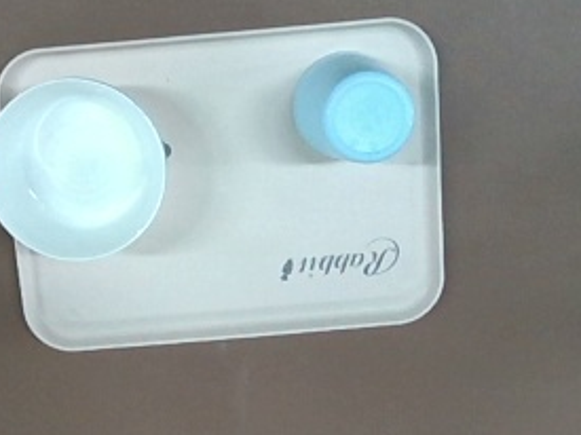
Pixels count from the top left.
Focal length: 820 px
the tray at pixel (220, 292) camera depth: 60.3 cm.
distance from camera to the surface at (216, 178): 58.5 cm.
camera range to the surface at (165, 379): 61.4 cm.
